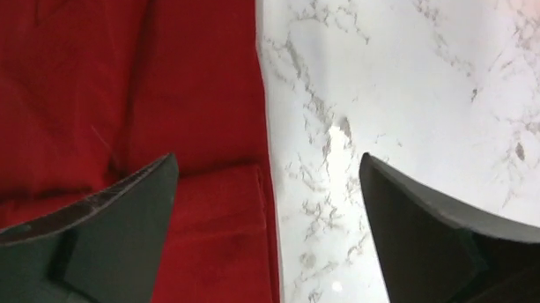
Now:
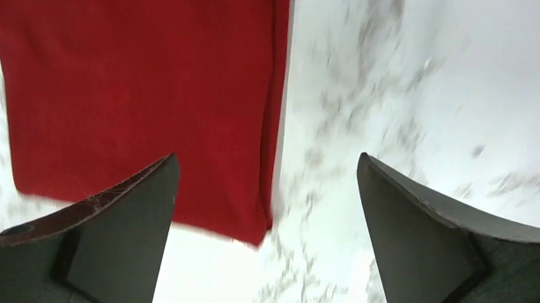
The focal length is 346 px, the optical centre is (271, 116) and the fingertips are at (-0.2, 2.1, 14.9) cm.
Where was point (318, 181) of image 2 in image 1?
[315, 278]
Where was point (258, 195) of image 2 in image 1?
out of view
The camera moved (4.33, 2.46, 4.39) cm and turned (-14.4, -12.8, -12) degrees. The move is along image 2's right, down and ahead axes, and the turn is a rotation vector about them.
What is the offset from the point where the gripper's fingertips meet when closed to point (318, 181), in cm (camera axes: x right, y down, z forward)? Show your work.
In image 1: (315, 278)
Lens distortion: small
With the camera's turn undone = (315, 278) rotated by (14.4, 12.8, 12) degrees = (364, 199)
Parallax in x = 364 - 318 = 46 px
Pixels from centre = 364 - 271 = 93 px
Depth = (focal length * move right - pixels from centre * move ahead) / parallax = (346 * 4.33 - 93 * 4.39) / 46 = (1498.18 - 408.27) / 46 = 1089.91 / 46 = 23.7 cm
Right of the camera = (x - centre x) * depth / focal length = (318 - 271) * 23.7 / 346 = 3.2 cm
Down from the camera = (y - centre y) * depth / focal length = (181 - 116) * 23.7 / 346 = 4.5 cm
Offset = (right, down, depth) - fingertips = (3.2, 4.5, 23.7) - (-0.2, 2.1, 14.9) = (3.4, 2.4, 8.8) cm
Between the fingers? no
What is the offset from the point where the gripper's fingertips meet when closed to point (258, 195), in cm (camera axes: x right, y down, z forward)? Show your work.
In image 1: out of view, so can't triangulate
Depth by eye: about 24.1 cm
Right of the camera = (x - centre x) * depth / focal length = (258 - 271) * 24.1 / 346 = -0.9 cm
Down from the camera = (y - centre y) * depth / focal length = (195 - 116) * 24.1 / 346 = 5.5 cm
Offset = (right, down, depth) - fingertips = (-0.9, 5.5, 24.1) - (-0.2, 2.1, 14.9) = (-0.7, 3.4, 9.2) cm
Between the fingers? no
